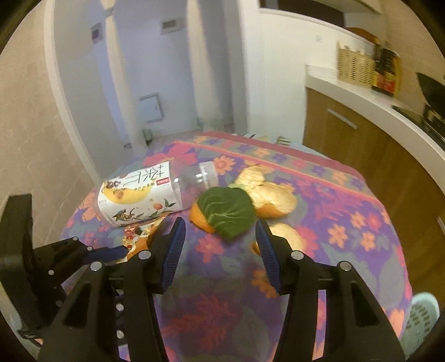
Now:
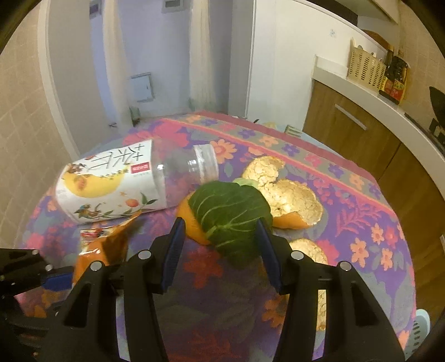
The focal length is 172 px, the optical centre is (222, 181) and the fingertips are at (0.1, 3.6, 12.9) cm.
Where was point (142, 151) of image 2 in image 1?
[163, 169]
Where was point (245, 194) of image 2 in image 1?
[235, 193]
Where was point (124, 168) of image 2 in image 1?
[151, 182]
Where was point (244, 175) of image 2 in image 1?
[236, 181]
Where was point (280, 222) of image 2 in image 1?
[261, 212]
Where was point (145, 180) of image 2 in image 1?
[166, 189]
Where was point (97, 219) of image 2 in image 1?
[131, 221]
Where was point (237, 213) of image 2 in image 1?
[229, 206]
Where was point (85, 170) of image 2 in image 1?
[121, 185]
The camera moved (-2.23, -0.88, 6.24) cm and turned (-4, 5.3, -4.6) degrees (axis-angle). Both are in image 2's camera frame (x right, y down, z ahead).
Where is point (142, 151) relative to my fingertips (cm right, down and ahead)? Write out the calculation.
Match in image 1: (163, 169)
Lens distortion: small
Corrected for the turn = (163, 169) rotated by (4, -5.3, 4.6) degrees = (146, 151)
Shift in x = 146 − 142 = 4 px, too small to triangulate
Depth by eye ≈ 14.0 cm
Right of the camera ≈ -7.1 cm
Down from the camera ≈ -2.7 cm
Offset = (right, down, depth) − fingertips = (-7.1, -2.7, 14.0) − (0.1, 3.6, 12.9) = (-7.2, -6.3, 1.1) cm
Between the fingers? no
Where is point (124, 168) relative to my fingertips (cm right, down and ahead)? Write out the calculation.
Match in image 1: (151, 182)
Lens distortion: too large to triangulate
Depth by eye ≈ 12.6 cm
Right of the camera ≈ -8.1 cm
Down from the camera ≈ -1.0 cm
Offset = (right, down, depth) − fingertips = (-8.1, -1.0, 12.6) − (0.1, 3.6, 12.9) = (-8.2, -4.6, -0.3) cm
Between the fingers? no
